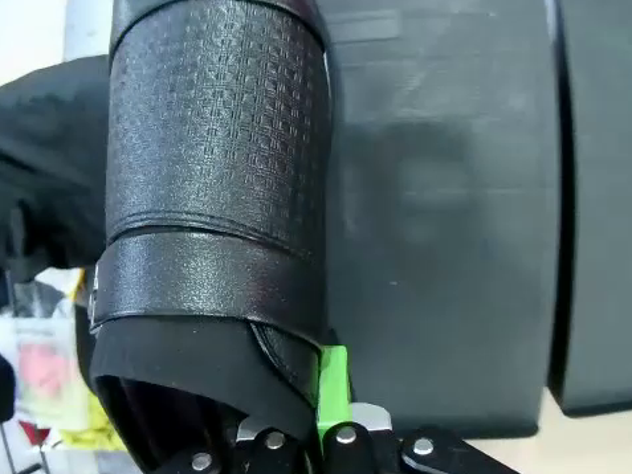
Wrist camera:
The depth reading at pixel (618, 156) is 209 millimeters.
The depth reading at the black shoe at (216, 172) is 113 millimeters.
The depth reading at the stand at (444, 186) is 229 millimeters.
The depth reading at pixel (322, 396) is 121 millimeters.
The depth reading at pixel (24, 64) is 1452 millimeters.
